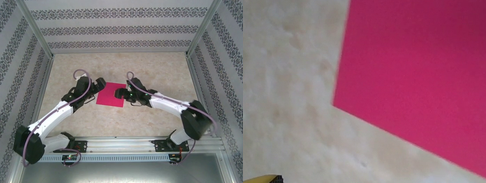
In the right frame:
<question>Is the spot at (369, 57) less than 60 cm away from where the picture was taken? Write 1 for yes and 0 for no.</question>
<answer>1</answer>
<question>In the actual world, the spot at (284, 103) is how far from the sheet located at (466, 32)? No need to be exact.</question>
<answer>about 25 cm</answer>
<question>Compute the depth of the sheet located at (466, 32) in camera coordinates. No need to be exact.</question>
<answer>about 19 cm</answer>
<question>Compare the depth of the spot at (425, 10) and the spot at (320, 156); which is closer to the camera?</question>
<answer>the spot at (425, 10)</answer>
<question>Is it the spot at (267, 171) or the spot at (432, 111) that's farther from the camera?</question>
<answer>the spot at (267, 171)</answer>
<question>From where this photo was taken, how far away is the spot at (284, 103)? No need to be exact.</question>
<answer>about 36 cm</answer>
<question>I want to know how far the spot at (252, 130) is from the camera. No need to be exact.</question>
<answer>about 42 cm</answer>
